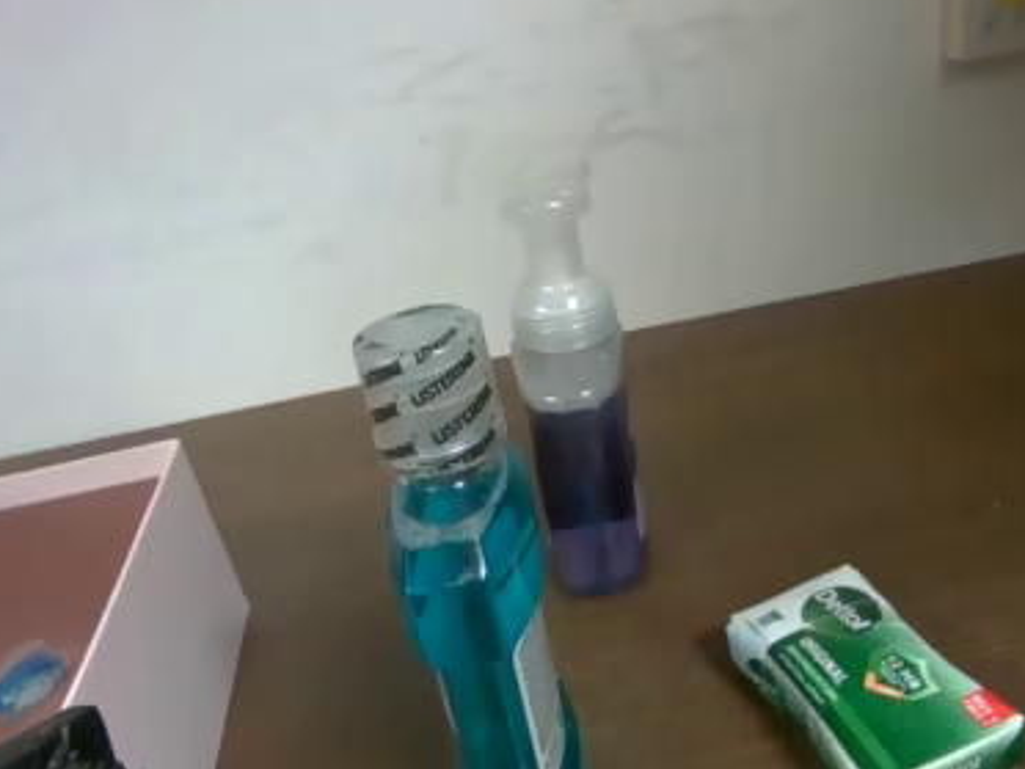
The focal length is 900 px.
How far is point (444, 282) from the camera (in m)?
0.60
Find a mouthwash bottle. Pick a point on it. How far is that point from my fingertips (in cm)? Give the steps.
Where the fingertips would meet: at (541, 755), depth: about 9.5 cm
Mouthwash bottle: at (469, 549), depth: about 21.2 cm
Forward = object depth - fingertip depth = 21.2 - 9.5 = 11.7 cm
Right of the fingertips: about -1.7 cm
Down from the fingertips: about -0.6 cm
Total distance = sqrt(forward^2 + right^2 + down^2) = sqrt(11.7^2 + (-1.7)^2 + (-0.6)^2) = 11.8 cm
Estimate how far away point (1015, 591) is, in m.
0.35
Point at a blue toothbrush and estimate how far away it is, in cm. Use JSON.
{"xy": [34, 673], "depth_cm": 39.4}
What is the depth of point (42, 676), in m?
0.39
